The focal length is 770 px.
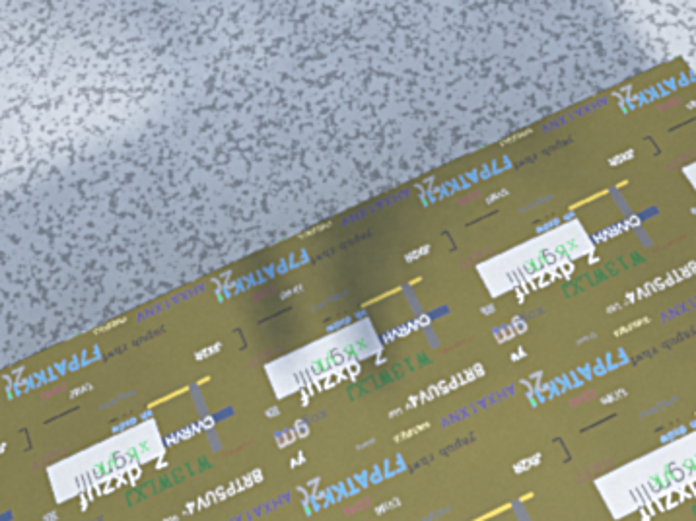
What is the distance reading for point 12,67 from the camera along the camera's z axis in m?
0.293

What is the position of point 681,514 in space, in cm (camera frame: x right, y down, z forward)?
(7.1, 5.4, 15.9)

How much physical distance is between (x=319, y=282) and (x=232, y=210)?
0.260 feet

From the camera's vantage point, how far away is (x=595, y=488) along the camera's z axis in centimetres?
16.3

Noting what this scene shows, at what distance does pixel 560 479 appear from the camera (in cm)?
16.5

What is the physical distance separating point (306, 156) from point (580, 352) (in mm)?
124

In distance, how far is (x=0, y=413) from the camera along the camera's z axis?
0.188m

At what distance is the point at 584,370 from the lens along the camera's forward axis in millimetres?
173

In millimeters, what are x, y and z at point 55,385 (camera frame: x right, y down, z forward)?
(-71, 31, 189)

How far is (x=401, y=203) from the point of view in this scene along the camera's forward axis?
0.194 metres

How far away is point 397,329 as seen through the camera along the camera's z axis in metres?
0.182

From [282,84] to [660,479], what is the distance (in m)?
0.180

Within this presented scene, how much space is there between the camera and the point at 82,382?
0.188m
